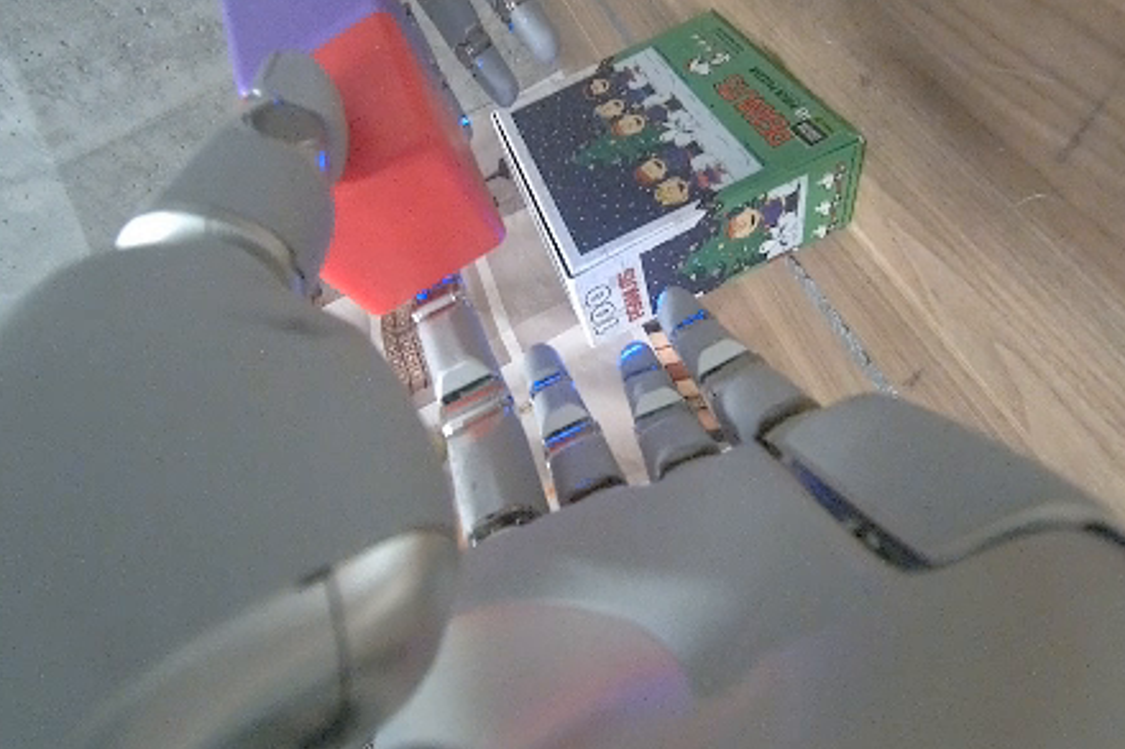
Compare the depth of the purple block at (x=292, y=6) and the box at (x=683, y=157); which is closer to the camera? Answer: The purple block
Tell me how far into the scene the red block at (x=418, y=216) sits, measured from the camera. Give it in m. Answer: 0.129 m
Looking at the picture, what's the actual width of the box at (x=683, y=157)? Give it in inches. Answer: 5.9 in
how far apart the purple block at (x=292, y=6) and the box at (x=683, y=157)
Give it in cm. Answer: 19.4 cm
